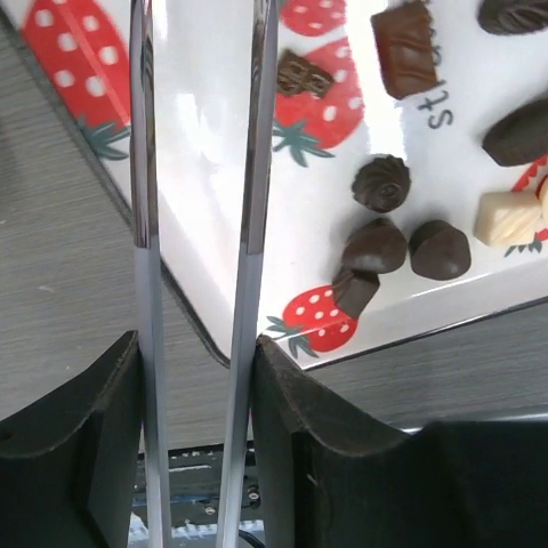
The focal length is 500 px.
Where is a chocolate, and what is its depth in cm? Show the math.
Position in the image: (401, 25)
Edges: (379, 55), (431, 45)
Size in the image = sqrt((431 - 379)^2 + (55 - 45)^2) = 53 px
Real size: about 2.1 cm
Distance from the camera = focal length * real size / size in the image = 500 * 2.1 / 53 = 19.8 cm
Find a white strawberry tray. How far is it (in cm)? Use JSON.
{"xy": [498, 71], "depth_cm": 22.4}
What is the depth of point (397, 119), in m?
0.24
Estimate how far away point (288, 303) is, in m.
0.31
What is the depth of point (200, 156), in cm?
25.5
